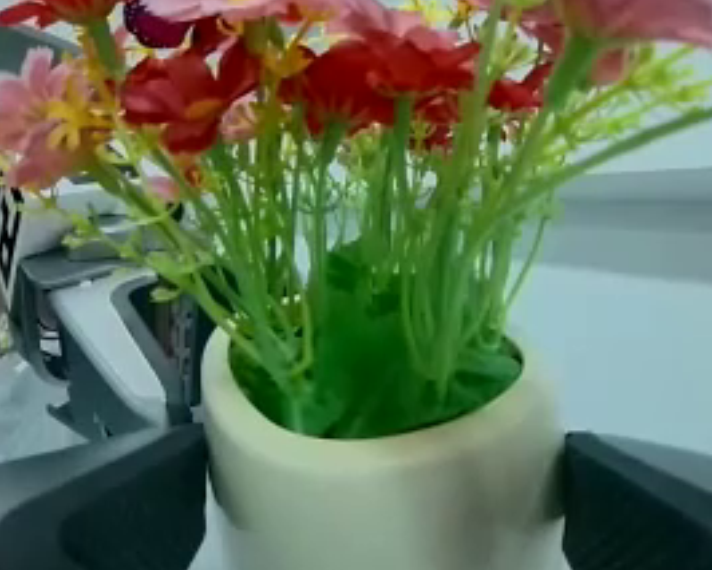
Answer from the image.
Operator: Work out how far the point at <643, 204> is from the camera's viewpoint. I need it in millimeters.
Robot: 715 mm
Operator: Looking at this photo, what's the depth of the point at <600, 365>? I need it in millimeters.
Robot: 745 mm
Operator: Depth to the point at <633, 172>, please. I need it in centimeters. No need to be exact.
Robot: 61 cm
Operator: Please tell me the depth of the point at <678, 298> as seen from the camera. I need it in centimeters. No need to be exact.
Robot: 63 cm
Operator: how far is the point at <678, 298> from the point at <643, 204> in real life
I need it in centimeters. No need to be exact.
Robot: 21 cm
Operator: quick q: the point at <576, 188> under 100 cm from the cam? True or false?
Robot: true
